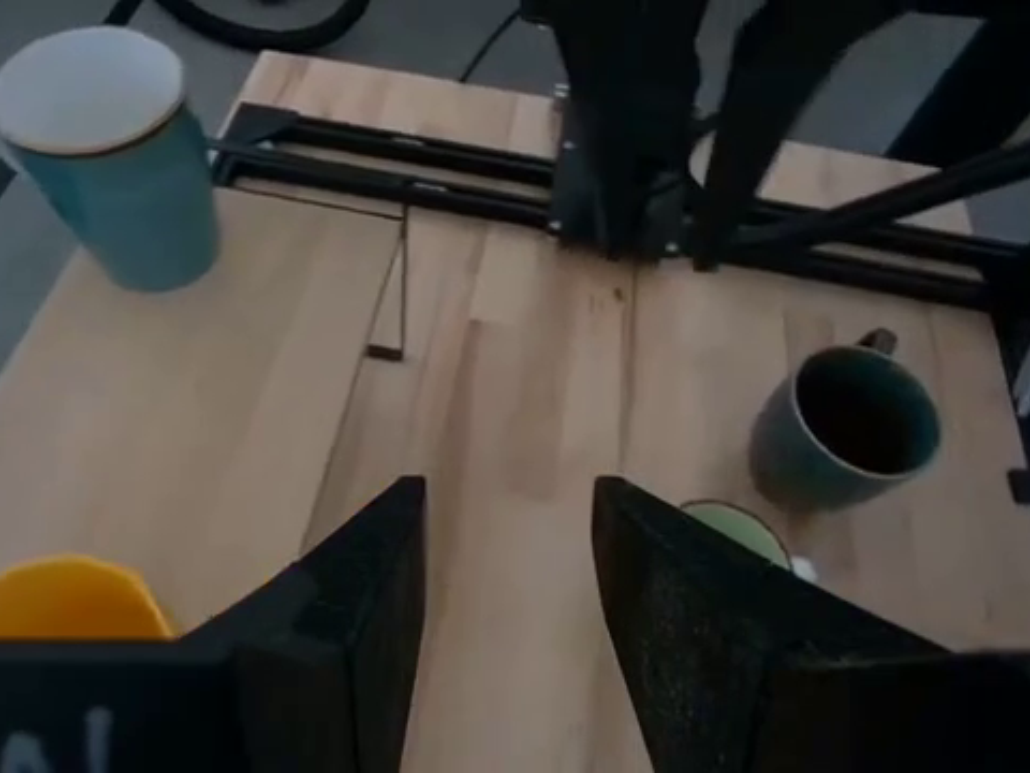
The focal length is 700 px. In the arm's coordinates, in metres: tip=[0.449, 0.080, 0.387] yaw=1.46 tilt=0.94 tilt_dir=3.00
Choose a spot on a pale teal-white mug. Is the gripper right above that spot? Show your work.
Pale teal-white mug: at (82, 119)
Going straight down, the gripper lands at: (450, 772)
Gap right in the picture ≈ -0.182 m
Gap up in the picture ≈ 0.243 m
Picture right, in the arm's axes = (cos(yaw), sin(yaw)) = (cos(1.46), sin(1.46)) = (0.111, 0.994)
Picture up, in the arm's axes = (-sin(yaw), cos(yaw)) = (-0.994, 0.111)
Move = gap right * picture right + gap up * picture up = -0.182 * (0.111, 0.994) + 0.243 * (-0.994, 0.111) = (-0.262, -0.154) m
Goal = tip + move = (0.449, 0.080) + (-0.262, -0.154) = (0.187, -0.074) m
Length of the move = sqrt((-0.262)^2 + (-0.154)^2) = 0.304 m
Lined up (within 0.02 m)? 0.304 >= 0.02, so no
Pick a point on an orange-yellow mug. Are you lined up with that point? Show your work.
Orange-yellow mug: at (63, 598)
Going straight down, the gripper lands at: (450, 772)
Gap right in the picture ≈ -0.150 m
Gap up in the picture ≈ 0.035 m
Picture right, in the arm's axes = (cos(yaw), sin(yaw)) = (cos(1.46), sin(1.46)) = (0.111, 0.994)
Picture up, in the arm's axes = (-sin(yaw), cos(yaw)) = (-0.994, 0.111)
Move = gap right * picture right + gap up * picture up = -0.150 * (0.111, 0.994) + 0.035 * (-0.994, 0.111) = (-0.051, -0.145) m
Goal = tip + move = (0.449, 0.080) + (-0.051, -0.145) = (0.398, -0.065) m
Length of the move = sqrt((-0.051)^2 + (-0.145)^2) = 0.154 m
Lined up (within 0.02 m)? 0.154 >= 0.02, so no
